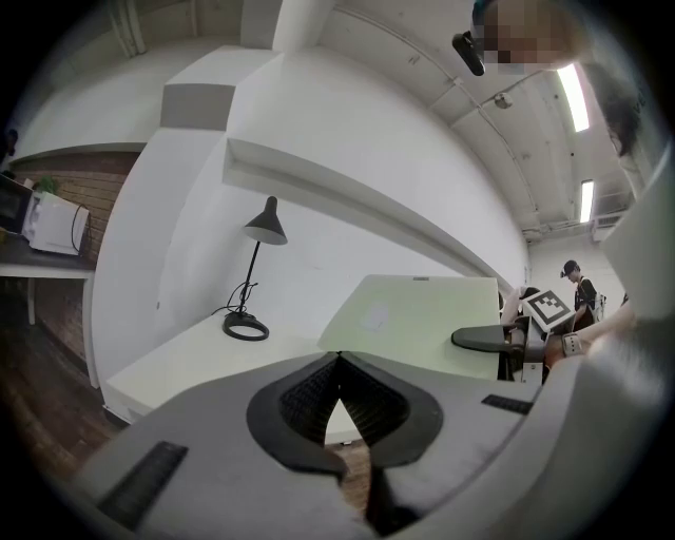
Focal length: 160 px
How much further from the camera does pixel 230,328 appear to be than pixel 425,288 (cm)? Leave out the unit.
10.5

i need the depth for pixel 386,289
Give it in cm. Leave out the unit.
38.6

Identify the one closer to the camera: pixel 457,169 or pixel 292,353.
pixel 292,353

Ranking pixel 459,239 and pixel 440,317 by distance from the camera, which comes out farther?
pixel 459,239

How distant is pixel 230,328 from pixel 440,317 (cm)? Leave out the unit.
56.2

